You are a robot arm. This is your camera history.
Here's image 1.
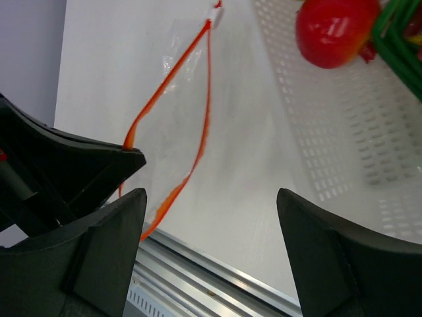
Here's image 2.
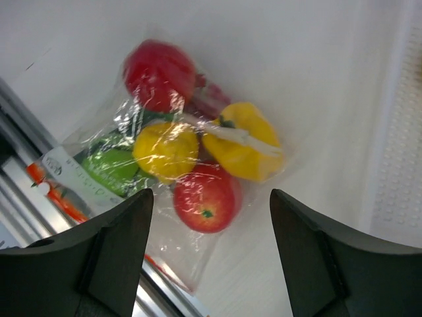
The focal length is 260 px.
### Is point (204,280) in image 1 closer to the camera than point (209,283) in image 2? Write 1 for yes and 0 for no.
0

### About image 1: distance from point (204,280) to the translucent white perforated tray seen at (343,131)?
around 30.0 cm

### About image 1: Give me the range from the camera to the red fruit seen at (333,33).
around 23.4 cm

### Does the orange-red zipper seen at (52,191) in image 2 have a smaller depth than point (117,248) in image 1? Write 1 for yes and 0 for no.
0

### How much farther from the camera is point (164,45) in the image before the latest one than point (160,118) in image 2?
18.1 cm

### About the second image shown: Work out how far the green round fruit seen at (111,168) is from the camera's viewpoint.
around 26.7 cm

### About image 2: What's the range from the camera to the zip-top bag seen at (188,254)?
around 33.6 cm

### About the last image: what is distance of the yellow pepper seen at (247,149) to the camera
around 25.0 cm

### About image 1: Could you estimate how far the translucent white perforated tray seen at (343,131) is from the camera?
around 28.8 cm

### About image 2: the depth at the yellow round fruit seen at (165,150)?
around 25.6 cm

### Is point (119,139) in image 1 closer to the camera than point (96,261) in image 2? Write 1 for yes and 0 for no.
0

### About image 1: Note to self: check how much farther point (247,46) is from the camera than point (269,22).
around 10.5 cm

